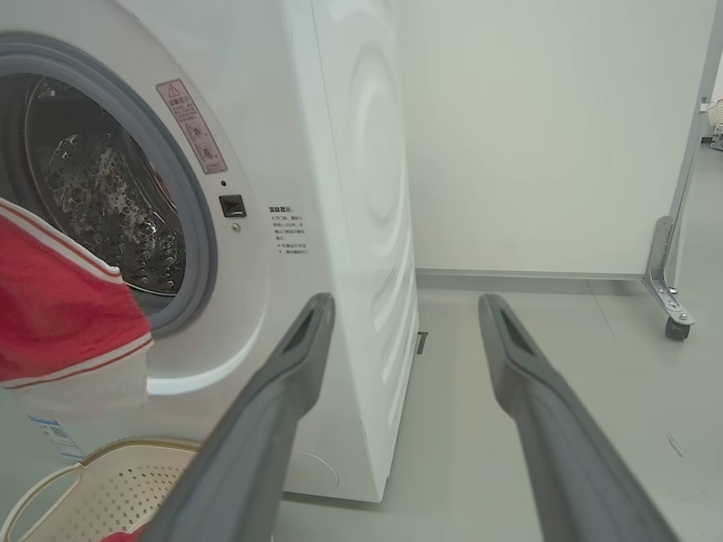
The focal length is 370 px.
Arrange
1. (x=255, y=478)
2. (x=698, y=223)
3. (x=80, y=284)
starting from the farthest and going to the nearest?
1. (x=698, y=223)
2. (x=80, y=284)
3. (x=255, y=478)

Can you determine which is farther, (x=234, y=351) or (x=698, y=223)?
(x=698, y=223)

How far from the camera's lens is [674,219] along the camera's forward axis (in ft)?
2.489

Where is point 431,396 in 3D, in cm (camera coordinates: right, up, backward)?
(12.9, -23.8, -68.3)

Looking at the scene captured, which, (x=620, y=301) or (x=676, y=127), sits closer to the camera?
(x=676, y=127)

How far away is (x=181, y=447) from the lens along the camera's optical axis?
1.599 ft

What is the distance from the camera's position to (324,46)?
0.316m

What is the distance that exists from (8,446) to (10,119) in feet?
2.092

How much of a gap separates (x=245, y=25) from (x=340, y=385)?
12.66 inches

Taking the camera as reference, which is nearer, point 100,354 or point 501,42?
point 100,354

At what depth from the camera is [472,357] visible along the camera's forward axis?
2.515 feet

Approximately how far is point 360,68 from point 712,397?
768 millimetres

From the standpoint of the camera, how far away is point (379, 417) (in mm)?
476

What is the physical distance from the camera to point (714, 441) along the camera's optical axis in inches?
19.70

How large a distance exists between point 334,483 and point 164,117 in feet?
1.506

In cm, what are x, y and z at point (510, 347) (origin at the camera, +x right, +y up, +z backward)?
(3.6, -1.9, -8.8)

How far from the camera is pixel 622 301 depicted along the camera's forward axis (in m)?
0.860

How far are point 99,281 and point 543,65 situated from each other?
807 mm

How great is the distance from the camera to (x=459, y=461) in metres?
0.551

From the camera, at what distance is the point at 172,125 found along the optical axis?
0.328 metres

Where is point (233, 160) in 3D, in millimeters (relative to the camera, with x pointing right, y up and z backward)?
(-108, 92, -326)

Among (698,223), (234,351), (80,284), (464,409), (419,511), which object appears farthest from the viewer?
(698,223)

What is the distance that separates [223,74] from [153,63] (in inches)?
2.44
